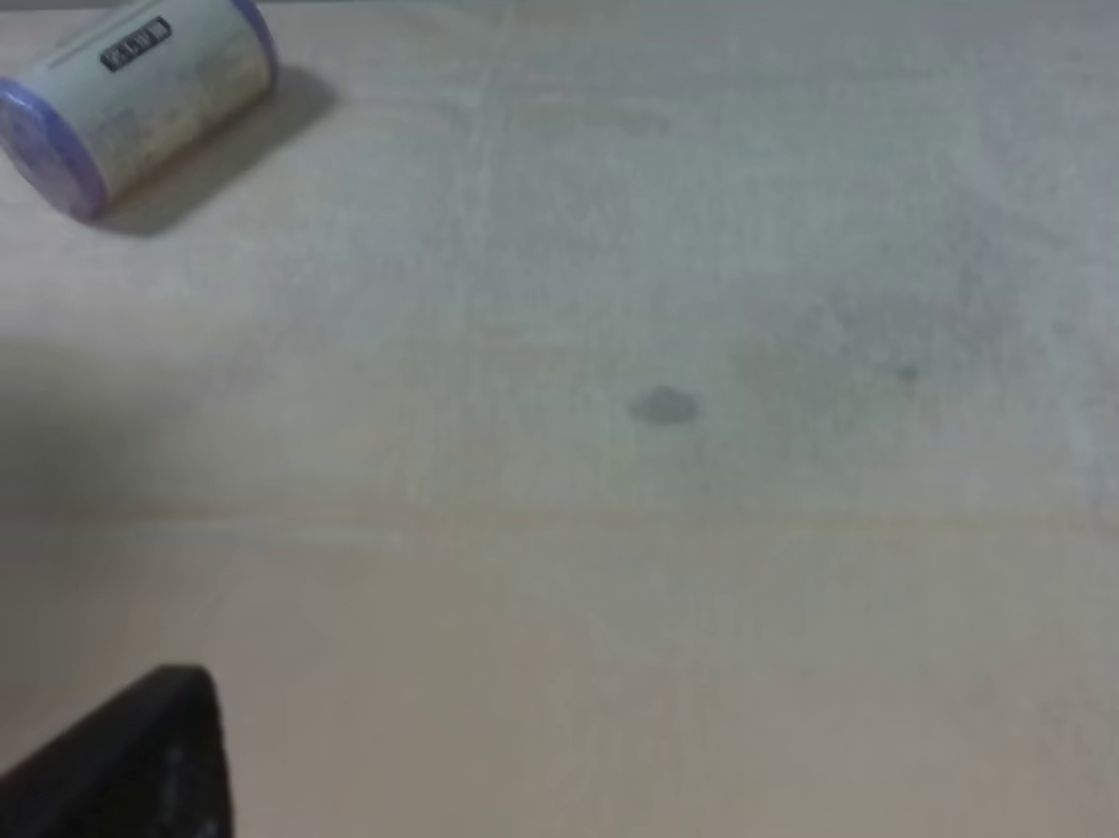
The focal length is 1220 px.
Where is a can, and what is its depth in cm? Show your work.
Location: (131, 83)
Opposite edges: (19, 169), (249, 2)
Span in pixels = sqrt((249 - 19)^2 + (169 - 2)^2) = 284 px
True span ≈ 12.7 cm
Distance from the camera = focal length * true span / span in pixels = 1220 * 12.7 / 284 = 54.6 cm
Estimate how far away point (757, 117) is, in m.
0.596
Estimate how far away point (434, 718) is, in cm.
39.2
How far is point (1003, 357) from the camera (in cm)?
48.7
